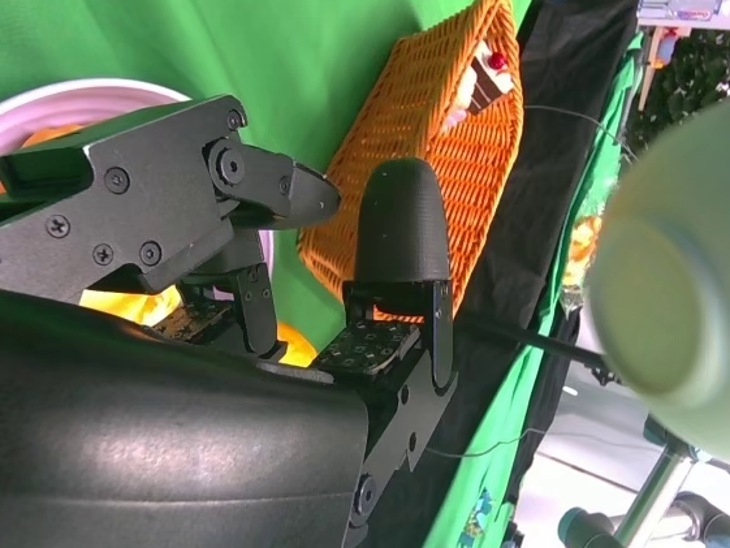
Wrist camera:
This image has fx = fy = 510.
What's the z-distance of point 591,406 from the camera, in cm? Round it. Approximately 152 cm
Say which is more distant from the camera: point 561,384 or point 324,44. Point 561,384
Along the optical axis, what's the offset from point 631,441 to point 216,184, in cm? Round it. Approximately -140 cm
